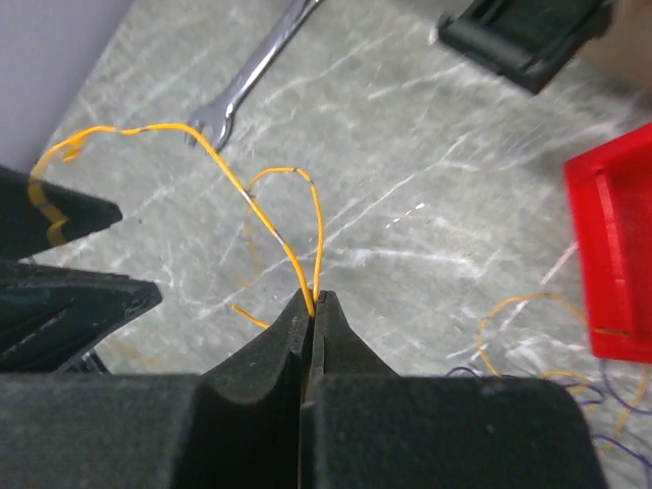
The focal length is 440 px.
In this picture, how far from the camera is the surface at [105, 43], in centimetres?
Roughly 53.7 centimetres.
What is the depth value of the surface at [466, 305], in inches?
That's 12.4 inches.
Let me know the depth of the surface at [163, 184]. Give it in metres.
It's 0.446 metres away.
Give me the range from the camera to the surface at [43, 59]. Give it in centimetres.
50.4 centimetres.
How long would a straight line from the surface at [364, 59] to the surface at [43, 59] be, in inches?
About 15.1 inches apart.
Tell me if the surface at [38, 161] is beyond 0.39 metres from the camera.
Yes
